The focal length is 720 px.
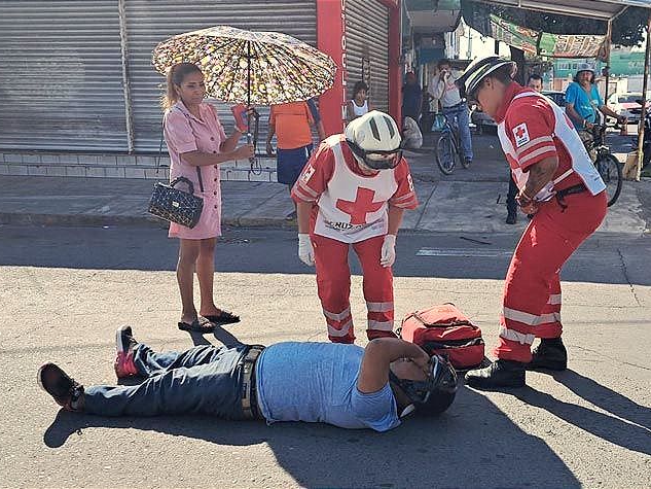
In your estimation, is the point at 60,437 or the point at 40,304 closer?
the point at 60,437

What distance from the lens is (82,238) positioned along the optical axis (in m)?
8.82

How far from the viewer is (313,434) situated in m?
3.69

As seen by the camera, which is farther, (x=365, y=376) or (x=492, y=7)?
(x=492, y=7)

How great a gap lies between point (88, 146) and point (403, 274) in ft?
27.9

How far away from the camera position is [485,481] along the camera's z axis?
10.6ft

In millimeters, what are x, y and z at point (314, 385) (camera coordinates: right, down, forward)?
(-56, 702, 3602)

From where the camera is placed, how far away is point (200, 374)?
3.71m

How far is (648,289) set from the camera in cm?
618

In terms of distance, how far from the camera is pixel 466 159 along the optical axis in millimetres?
13211

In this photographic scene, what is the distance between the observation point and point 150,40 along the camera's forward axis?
1265 cm

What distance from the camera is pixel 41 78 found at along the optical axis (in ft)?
43.7

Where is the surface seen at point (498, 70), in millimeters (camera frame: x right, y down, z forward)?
(987, -993, 4120)

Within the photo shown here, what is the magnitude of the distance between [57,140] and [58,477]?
11.2 metres

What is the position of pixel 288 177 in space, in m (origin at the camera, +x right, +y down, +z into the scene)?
(-0.45, -0.82, 8.89)

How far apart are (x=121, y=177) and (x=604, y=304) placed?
929 centimetres

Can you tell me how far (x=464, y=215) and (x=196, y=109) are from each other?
5227 mm

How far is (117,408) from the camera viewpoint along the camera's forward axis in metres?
3.79

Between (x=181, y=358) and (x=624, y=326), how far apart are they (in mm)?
3210

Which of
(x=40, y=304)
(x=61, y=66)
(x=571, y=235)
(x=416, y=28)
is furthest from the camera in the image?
(x=416, y=28)

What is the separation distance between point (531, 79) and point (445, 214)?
5.05 m

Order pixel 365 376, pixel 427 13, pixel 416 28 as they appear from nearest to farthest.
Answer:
1. pixel 365 376
2. pixel 427 13
3. pixel 416 28

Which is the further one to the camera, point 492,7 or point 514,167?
point 492,7
